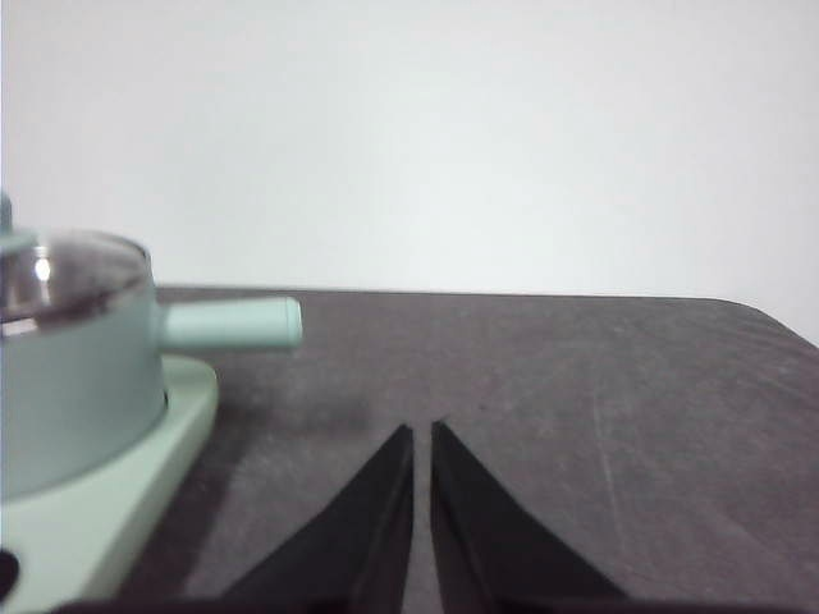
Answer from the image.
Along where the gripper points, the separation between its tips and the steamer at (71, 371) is 14.3 cm.
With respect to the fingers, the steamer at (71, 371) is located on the left.
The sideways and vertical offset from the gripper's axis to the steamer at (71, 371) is 16.7 cm left and 5.8 cm down.
